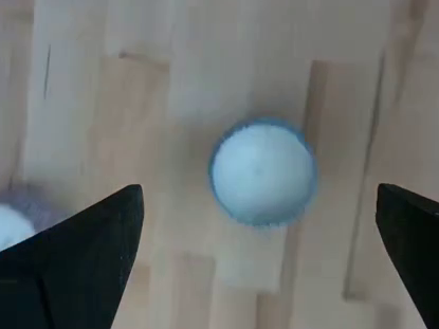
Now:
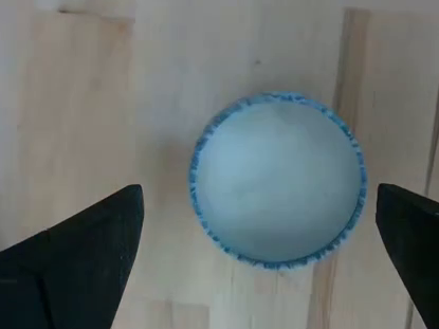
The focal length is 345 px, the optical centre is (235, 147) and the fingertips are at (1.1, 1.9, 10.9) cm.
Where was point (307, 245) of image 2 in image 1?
[281, 209]
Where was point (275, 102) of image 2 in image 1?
[264, 126]
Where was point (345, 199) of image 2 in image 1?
[304, 182]
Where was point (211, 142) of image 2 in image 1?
[223, 148]
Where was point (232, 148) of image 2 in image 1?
[236, 152]
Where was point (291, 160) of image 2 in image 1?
[272, 158]
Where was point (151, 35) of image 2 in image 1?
[182, 74]
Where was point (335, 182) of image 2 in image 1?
[298, 172]
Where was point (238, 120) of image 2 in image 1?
[241, 136]
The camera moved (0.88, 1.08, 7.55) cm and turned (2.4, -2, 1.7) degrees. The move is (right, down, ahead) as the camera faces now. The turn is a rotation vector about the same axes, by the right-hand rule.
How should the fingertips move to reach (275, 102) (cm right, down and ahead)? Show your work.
In image 1: (264, 126)
Lens distortion: small
Corrected for the turn = (264, 126) rotated by (-2.4, 2, -1.7) degrees = (276, 139)
Parallax in y = 139 - 102 = 37 px
Pixels from centre = 139 - 147 = -8 px
Depth = (focal length * move down - pixels from centre * move ahead) / parallax = (345 * 1.08 - (-8) * 7.55) / 37 = (372.6 - (-60.4)) / 37 = 433 / 37 = 11.7 cm
Right of the camera = (x - centre x) * depth / focal length = (275 - 235) * 11.7 / 345 = 1.4 cm
Down from the camera = (y - centre y) * depth / focal length = (102 - 147) * 11.7 / 345 = -1.5 cm
From the fingertips = (right, down, depth) - fingertips = (1.4, -1.5, 11.7) - (1.1, 1.9, 10.9) = (0.3, -3.4, 0.8) cm
Between the fingers? no
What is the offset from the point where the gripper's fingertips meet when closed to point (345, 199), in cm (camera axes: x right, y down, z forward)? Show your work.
In image 1: (304, 182)
Lens distortion: small
Corrected for the turn = (304, 182) rotated by (-2.4, 2, -1.7) degrees = (318, 195)
Parallax in x = 318 - 345 = -27 px
Pixels from centre = 318 - 235 = 83 px
Depth = (focal length * move right - pixels from centre * move ahead) / parallax = (345 * 0.88 - 83 * 7.55) / (-27) = (303.6 - 626.65) / (-27) = -323.05 / (-27) = 12.0 cm
Right of the camera = (x - centre x) * depth / focal length = (345 - 235) * 12.0 / 345 = 3.8 cm
Down from the camera = (y - centre y) * depth / focal length = (199 - 147) * 12.0 / 345 = 1.8 cm
From the fingertips = (right, down, depth) - fingertips = (3.8, 1.8, 12.0) - (1.1, 1.9, 10.9) = (2.7, -0.1, 1.1) cm
Between the fingers? maybe
